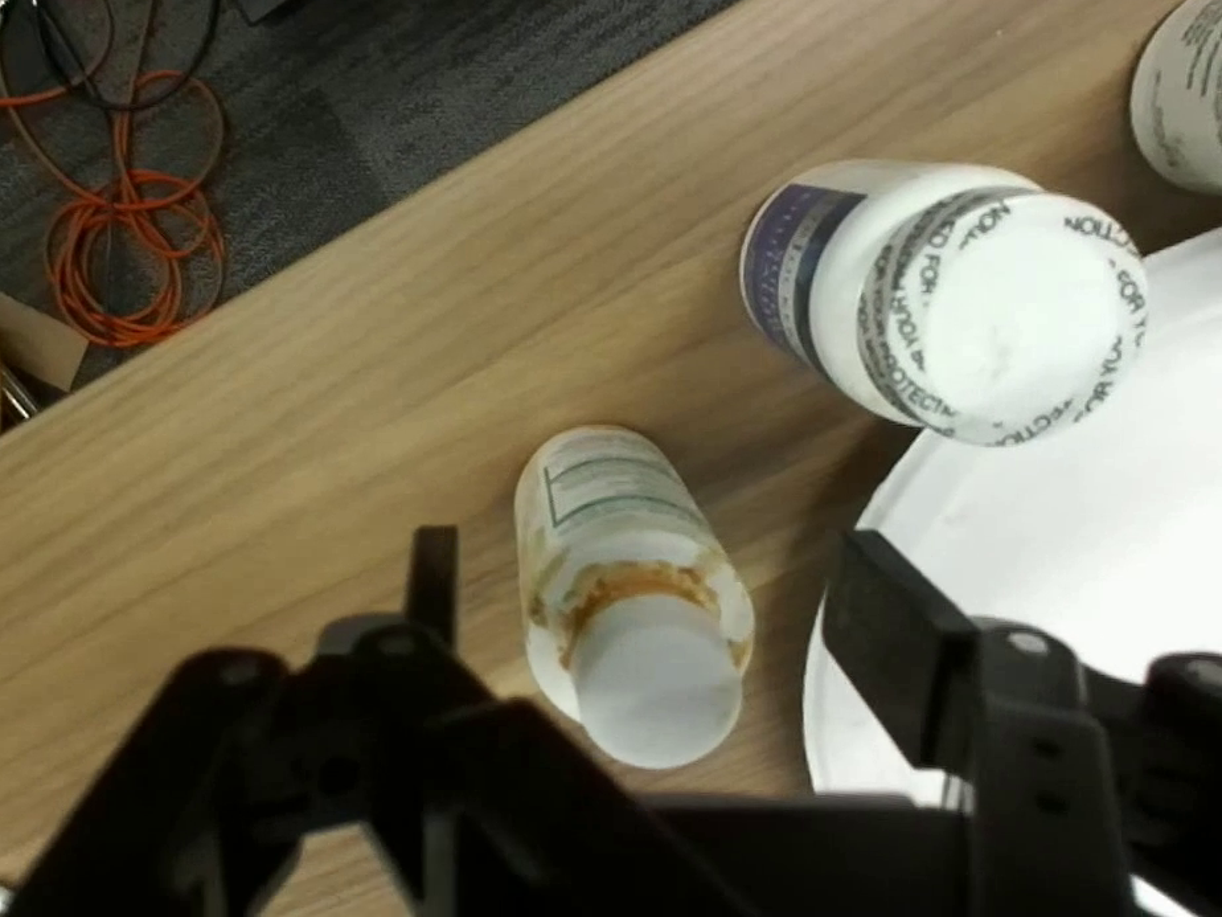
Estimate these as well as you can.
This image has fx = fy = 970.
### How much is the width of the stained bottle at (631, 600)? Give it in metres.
0.040

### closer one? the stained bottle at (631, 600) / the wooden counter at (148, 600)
stained bottle

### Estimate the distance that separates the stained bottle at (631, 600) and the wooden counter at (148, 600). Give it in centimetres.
15.2

